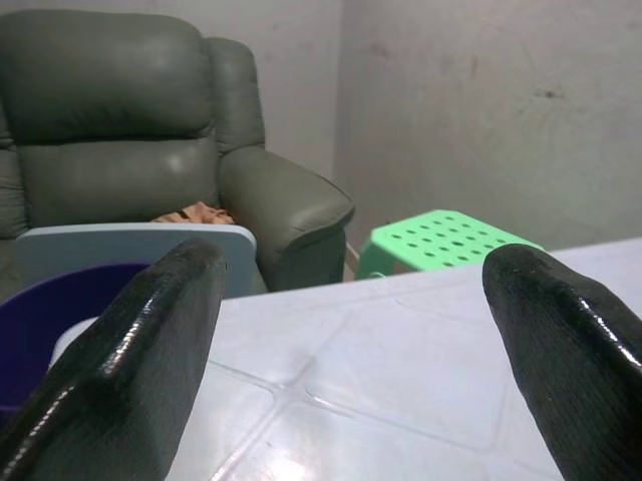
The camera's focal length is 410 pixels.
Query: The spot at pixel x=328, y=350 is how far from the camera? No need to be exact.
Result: Roughly 28cm.
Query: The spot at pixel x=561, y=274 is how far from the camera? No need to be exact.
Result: Roughly 8cm.
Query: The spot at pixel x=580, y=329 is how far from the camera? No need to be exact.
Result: Roughly 7cm.
